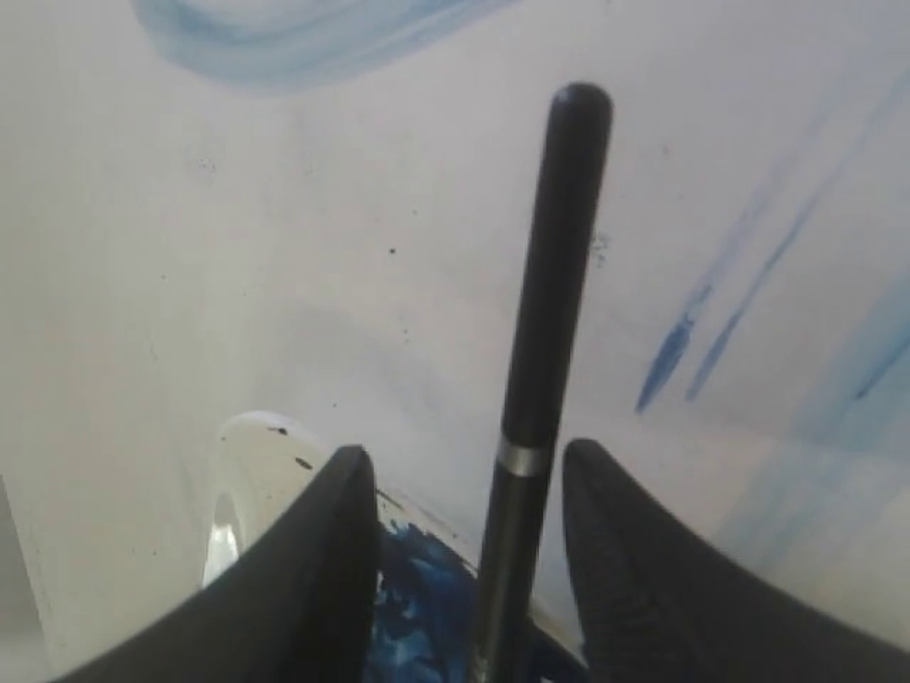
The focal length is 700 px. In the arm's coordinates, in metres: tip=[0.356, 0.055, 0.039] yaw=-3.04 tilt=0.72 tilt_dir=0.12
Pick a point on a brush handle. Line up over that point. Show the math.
Brush handle: pixel (570, 178)
Spot straight below the gripper: (549, 447)
Offset right in the image ~ -0.004 m
Offset up in the image ~ 0.053 m
Image right, in the arm's axes = (cos(yaw), sin(yaw)) = (cos(-3.04), sin(-3.04)) = (-0.995, -0.101)
Image up, in the arm's axes = (-sin(yaw), cos(yaw)) = (0.101, -0.995)
Move = offset right * image right + offset up * image up = -0.004 * (-0.995, -0.101) + 0.053 * (0.101, -0.995) = (0.009, -0.052) m
Goal = tip + move = (0.356, 0.055) + (0.009, -0.052) = (0.365, 0.003) m
Distance to move = sqrt(0.009**2 + (-0.052)**2) = 0.053 m
Lined up before moving (within 0.02 m)? 0.053 >= 0.02, so no
